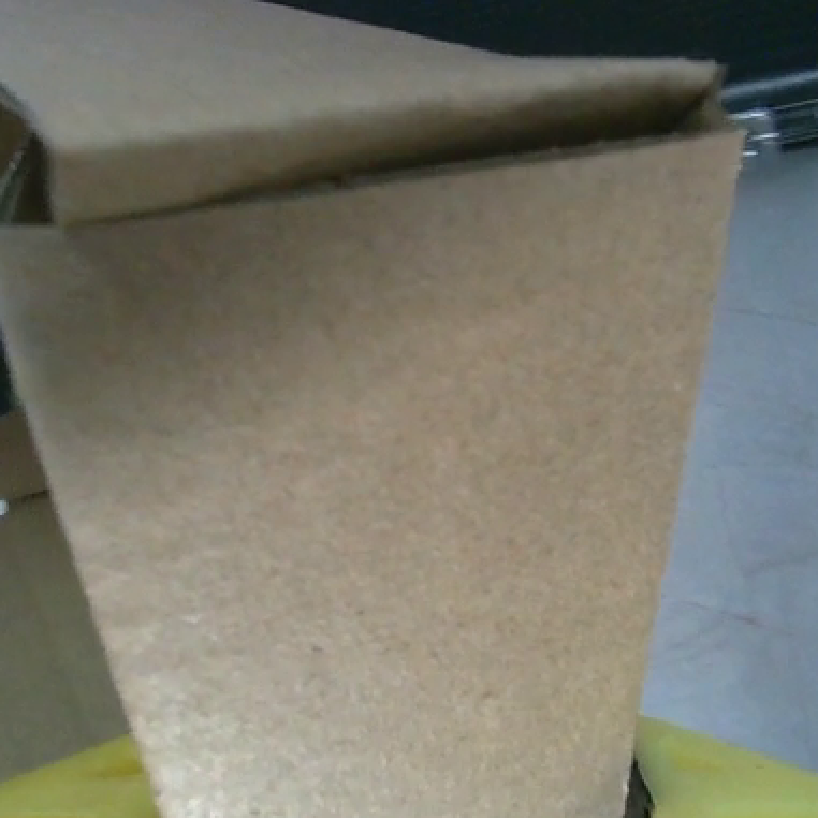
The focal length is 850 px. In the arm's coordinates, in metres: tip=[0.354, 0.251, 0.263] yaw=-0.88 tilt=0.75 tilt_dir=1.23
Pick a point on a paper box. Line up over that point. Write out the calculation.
Paper box: at (353, 297)
Spot straight below the gripper: (407, 763)
Gap right in the picture ~ 0.019 m (as if seen from straight overhead; perspective puts the point's pixel left of the landing spot)
Gap up in the picture ~ 0.035 m
Picture right, in the arm's axes = (cos(yaw), sin(yaw)) = (cos(-0.88), sin(-0.88)) = (0.637, -0.771)
Picture up, in the arm's axes = (-sin(yaw), cos(yaw)) = (0.771, 0.637)
Move = gap right * picture right + gap up * picture up = 0.019 * (0.637, -0.771) + 0.035 * (0.771, 0.637) = (0.039, 0.008) m
Target = tip + move = (0.354, 0.251) + (0.039, 0.008) = (0.393, 0.259) m
Distance to move = sqrt(0.039**2 + 0.008**2) = 0.040 m
Lined up before the move (within 0.02 m)? 0.040 >= 0.02, so no
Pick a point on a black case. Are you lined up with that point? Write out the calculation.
Black case: at (801, 7)
Spot straight below the gripper: (407, 763)
Gap right in the picture ~ 0.053 m
Gap up in the picture ~ 0.195 m
Picture right, in the arm's axes = (cos(yaw), sin(yaw)) = (cos(-0.88), sin(-0.88)) = (0.637, -0.771)
Picture up, in the arm's axes = (-sin(yaw), cos(yaw)) = (0.771, 0.637)
Move = gap right * picture right + gap up * picture up = 0.053 * (0.637, -0.771) + 0.195 * (0.771, 0.637) = (0.184, 0.083) m
Target = tip + move = (0.354, 0.251) + (0.184, 0.083) = (0.538, 0.334) m
Distance to move = sqrt(0.184**2 + 0.083**2) = 0.202 m
Lined up (within 0.02 m)? 0.202 >= 0.02, so no
